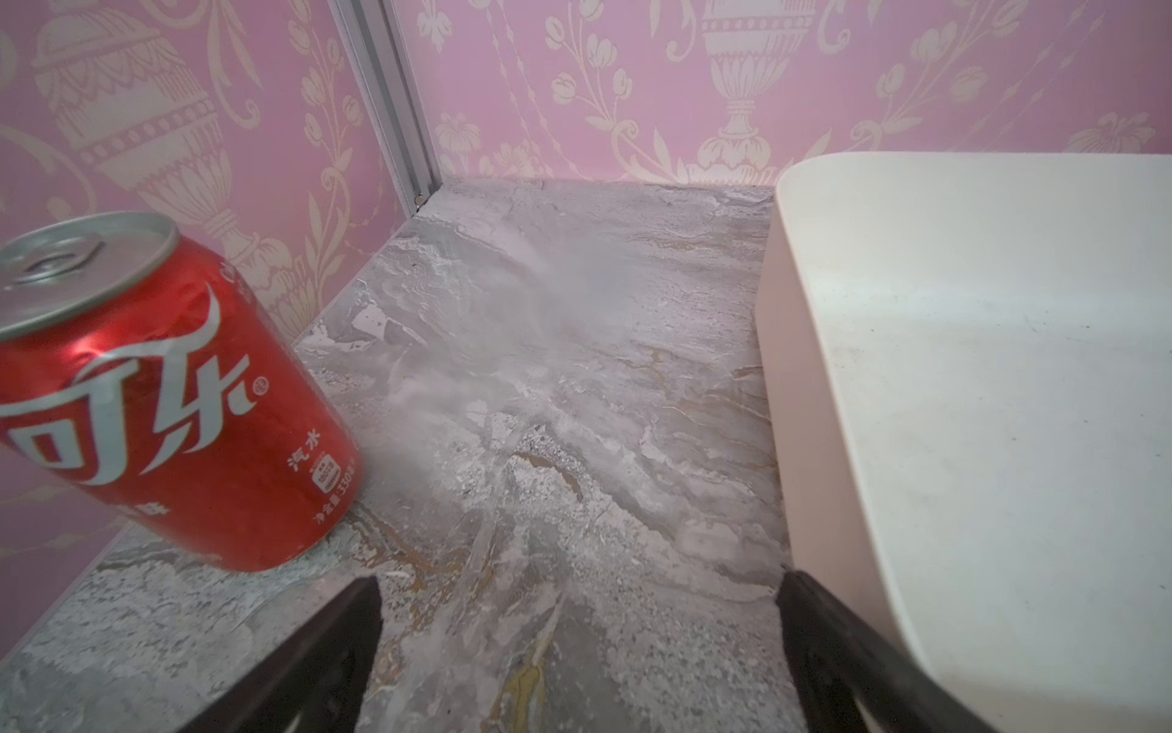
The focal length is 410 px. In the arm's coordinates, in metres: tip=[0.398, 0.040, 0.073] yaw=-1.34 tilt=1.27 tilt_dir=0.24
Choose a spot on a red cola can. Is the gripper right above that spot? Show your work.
Red cola can: pixel (160, 398)
Where the gripper would land: (588, 662)
Offset right in the picture ≈ -0.107 m
Offset up in the picture ≈ 0.036 m
Picture right, in the arm's axes = (cos(yaw), sin(yaw)) = (cos(-1.34), sin(-1.34)) = (0.229, -0.973)
Picture up, in the arm's axes = (-sin(yaw), cos(yaw)) = (0.973, 0.229)
Move = offset right · picture right + offset up · picture up = -0.107 · (0.229, -0.973) + 0.036 · (0.973, 0.229) = (0.011, 0.112) m
New position = tip + move = (0.398, 0.040) + (0.011, 0.112) = (0.409, 0.152) m
Distance to move = √(0.011² + 0.112²) = 0.113 m
Lined up (within 0.02 m)? 0.113 ≥ 0.02, so no
